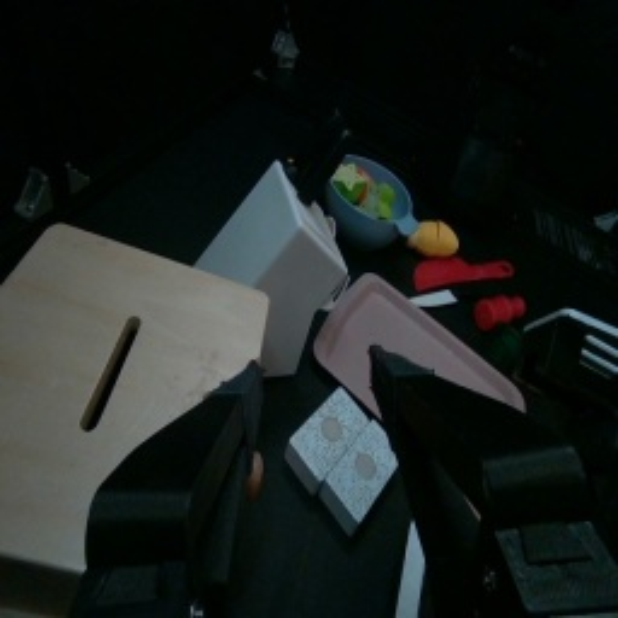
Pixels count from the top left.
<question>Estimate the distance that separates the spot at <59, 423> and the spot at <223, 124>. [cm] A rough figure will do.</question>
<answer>around 46 centimetres</answer>
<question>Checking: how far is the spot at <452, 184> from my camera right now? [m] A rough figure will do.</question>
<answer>around 0.57 metres</answer>
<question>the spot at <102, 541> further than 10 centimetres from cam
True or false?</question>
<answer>false</answer>
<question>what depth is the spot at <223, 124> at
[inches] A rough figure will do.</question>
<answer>around 22 inches</answer>
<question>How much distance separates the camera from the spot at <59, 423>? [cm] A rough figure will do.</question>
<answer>around 16 centimetres</answer>
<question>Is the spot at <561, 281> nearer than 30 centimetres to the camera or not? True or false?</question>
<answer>false</answer>
